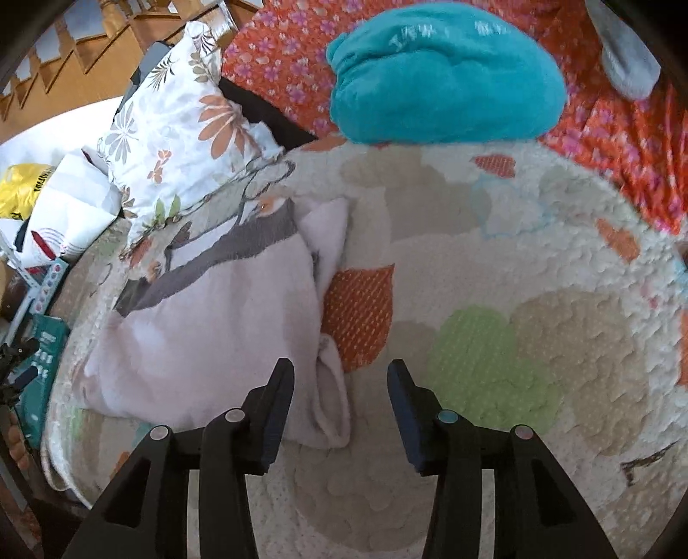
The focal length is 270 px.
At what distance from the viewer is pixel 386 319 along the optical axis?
0.597 ft

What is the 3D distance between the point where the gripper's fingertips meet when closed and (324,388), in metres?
0.039

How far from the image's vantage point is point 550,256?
0.161 m

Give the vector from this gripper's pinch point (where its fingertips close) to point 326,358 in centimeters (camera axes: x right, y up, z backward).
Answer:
(-1.0, -0.5, -4.2)

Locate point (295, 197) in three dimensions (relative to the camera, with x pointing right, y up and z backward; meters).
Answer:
(-0.056, 0.124, -0.317)

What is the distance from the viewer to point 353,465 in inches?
4.96

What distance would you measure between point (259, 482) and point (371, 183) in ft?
1.018

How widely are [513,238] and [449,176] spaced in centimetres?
11.4

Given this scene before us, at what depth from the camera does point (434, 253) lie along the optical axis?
0.204 meters

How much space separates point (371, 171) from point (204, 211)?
31.9 centimetres

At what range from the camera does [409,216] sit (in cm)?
24.0

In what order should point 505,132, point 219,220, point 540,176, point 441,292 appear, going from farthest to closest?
point 219,220
point 505,132
point 540,176
point 441,292

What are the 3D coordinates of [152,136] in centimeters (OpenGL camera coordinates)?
(-39.4, 33.5, -37.3)

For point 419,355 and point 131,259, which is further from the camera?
point 131,259

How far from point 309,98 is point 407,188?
348 mm

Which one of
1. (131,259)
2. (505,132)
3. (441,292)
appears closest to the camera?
(441,292)

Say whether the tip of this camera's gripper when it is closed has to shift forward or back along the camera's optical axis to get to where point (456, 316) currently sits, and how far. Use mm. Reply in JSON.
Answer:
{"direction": "forward", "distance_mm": 35}

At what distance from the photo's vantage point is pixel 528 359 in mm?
127

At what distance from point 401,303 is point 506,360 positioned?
84 millimetres

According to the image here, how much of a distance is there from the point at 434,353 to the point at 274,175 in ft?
1.227

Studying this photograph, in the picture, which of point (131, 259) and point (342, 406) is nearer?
point (342, 406)

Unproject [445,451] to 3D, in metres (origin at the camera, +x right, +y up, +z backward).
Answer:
(0.031, -0.045, -0.062)

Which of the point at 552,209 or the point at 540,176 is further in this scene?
the point at 540,176

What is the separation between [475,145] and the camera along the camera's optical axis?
10.83 inches

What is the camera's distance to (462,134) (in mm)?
267

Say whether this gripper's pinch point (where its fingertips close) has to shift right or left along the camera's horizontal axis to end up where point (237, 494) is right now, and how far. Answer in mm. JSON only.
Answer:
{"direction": "left", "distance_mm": 26}

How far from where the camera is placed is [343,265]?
0.229 meters
